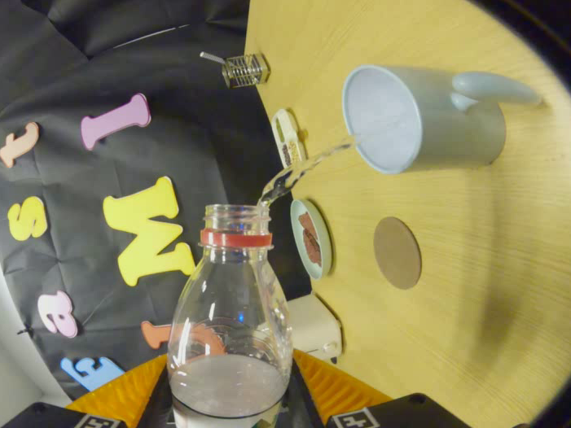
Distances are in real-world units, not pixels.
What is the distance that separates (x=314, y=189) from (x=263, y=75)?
0.331 meters

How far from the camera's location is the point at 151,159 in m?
0.783

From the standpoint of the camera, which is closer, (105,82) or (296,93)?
(296,93)

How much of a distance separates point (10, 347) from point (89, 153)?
148.3 centimetres

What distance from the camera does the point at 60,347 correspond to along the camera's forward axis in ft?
2.478

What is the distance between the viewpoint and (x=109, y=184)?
2.546 feet

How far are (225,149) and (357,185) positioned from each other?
21.77 inches

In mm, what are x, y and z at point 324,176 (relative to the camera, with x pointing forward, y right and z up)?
(485, 73, 80)

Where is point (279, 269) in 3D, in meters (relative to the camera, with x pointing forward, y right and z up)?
(0.807, -0.014, -0.195)

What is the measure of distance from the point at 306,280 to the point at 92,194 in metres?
0.821

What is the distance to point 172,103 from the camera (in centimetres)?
78.5

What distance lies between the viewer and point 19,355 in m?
0.738

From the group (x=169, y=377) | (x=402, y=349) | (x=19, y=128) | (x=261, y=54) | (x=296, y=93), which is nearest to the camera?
(x=169, y=377)

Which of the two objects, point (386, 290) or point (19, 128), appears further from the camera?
point (19, 128)

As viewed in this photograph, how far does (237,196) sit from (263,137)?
0.229 meters

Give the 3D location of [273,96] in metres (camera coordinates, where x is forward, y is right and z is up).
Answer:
(0.617, -0.014, 0.342)

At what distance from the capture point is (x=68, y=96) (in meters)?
0.736

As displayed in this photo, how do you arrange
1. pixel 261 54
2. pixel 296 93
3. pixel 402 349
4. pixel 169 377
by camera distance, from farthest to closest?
1. pixel 261 54
2. pixel 296 93
3. pixel 402 349
4. pixel 169 377

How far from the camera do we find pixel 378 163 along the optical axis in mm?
144

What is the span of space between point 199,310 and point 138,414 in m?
0.055

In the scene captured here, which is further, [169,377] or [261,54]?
[261,54]

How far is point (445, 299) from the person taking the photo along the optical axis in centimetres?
20.8

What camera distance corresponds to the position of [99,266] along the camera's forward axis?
0.779 metres
